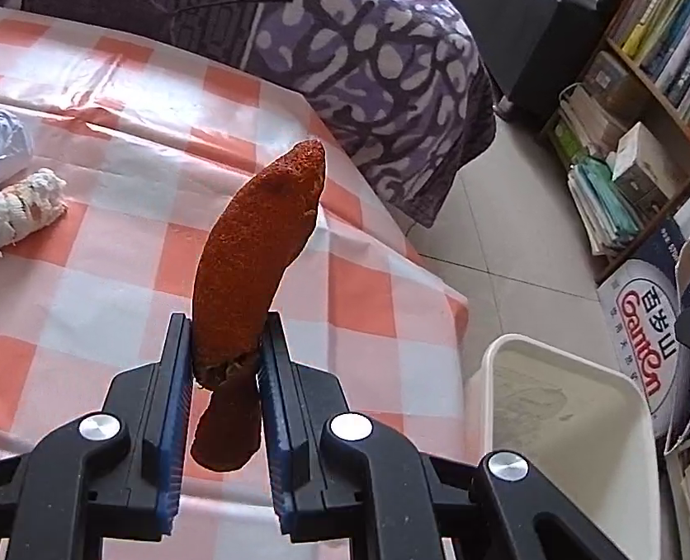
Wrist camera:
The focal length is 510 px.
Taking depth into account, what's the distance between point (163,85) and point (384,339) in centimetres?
About 28.8cm, straight-line.

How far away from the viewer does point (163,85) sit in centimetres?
40.6cm, roughly.

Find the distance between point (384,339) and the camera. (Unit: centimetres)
Roughly 35.0cm.

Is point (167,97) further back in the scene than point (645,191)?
No

